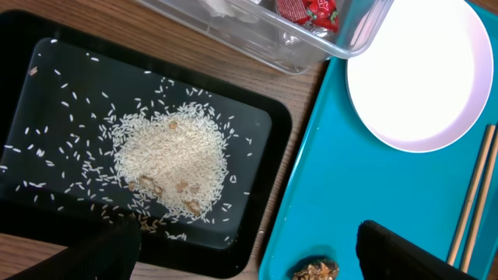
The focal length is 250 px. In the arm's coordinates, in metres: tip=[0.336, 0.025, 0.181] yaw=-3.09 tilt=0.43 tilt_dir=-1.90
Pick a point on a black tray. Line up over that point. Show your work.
Black tray: pixel (212, 257)
Going straight down, the gripper lands at: (220, 162)
Error right in the picture ≈ -0.010 m
Error up in the picture ≈ -0.105 m
Picture right, in the arm's axes = (cos(yaw), sin(yaw)) = (cos(-3.09), sin(-3.09)) = (-0.999, -0.052)
Picture up, in the arm's axes = (-sin(yaw), cos(yaw)) = (0.052, -0.999)
Move = error right · picture right + error up · picture up = -0.010 · (-0.999, -0.052) + (-0.105) · (0.052, -0.999) = (0.005, 0.105) m
New position = tip + move = (0.336, 0.025) + (0.005, 0.105) = (0.341, 0.130) m
Distance to move = √(0.005² + 0.105²) = 0.105 m
Lined up before the move (within 0.02 m)? 0.105 ≥ 0.02, so no
